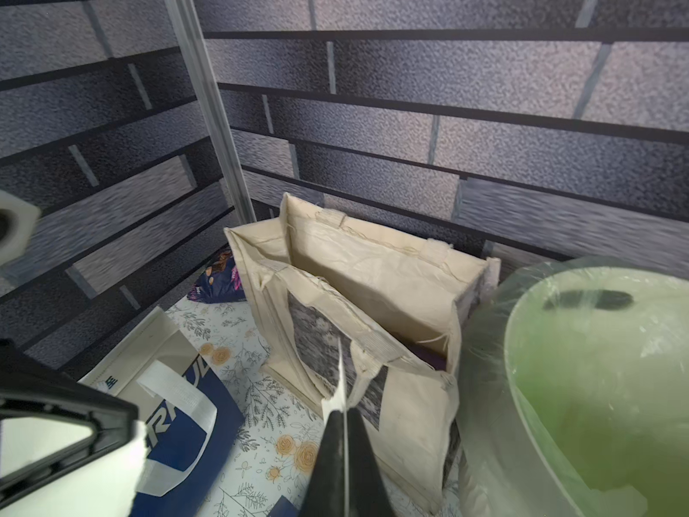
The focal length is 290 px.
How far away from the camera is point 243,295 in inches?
26.13

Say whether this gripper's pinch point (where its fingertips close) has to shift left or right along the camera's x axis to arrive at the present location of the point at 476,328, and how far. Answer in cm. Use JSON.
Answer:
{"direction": "right", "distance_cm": 12.5}

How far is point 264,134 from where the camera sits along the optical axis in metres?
0.644

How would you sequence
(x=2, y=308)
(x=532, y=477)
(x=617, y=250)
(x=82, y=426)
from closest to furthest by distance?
(x=82, y=426), (x=532, y=477), (x=617, y=250), (x=2, y=308)

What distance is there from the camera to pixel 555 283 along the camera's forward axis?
0.937 ft

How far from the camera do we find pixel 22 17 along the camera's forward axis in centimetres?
40.1

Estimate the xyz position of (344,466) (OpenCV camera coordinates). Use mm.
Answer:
(0, 47, 69)

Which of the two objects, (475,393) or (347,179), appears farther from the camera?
(347,179)

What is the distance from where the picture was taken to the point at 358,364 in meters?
0.275

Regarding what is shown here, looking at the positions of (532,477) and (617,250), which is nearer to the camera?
(532,477)

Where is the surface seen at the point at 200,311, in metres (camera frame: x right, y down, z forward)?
(-0.340, 0.116, 0.671)

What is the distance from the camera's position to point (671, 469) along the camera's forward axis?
0.302 m

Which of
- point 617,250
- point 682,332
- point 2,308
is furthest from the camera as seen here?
point 2,308

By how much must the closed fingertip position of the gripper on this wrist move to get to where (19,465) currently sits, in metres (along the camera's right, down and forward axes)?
(-0.139, 0.031, 0.026)

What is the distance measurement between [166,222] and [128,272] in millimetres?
129

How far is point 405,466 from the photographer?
405mm

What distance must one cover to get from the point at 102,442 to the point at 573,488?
258 millimetres

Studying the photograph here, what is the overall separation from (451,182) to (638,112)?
0.219 m

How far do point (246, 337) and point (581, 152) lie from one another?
24.89 inches

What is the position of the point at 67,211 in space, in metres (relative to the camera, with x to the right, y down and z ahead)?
(-0.493, -0.078, 0.505)

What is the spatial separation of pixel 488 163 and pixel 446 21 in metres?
0.185

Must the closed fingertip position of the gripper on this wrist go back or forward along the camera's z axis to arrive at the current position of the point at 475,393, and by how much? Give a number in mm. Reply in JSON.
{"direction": "forward", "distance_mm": 142}

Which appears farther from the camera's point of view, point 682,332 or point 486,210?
point 486,210

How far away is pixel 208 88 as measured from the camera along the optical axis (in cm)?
63.0

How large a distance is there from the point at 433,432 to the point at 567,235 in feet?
1.094

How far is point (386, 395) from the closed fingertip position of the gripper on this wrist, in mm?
284

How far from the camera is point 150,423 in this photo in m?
0.323
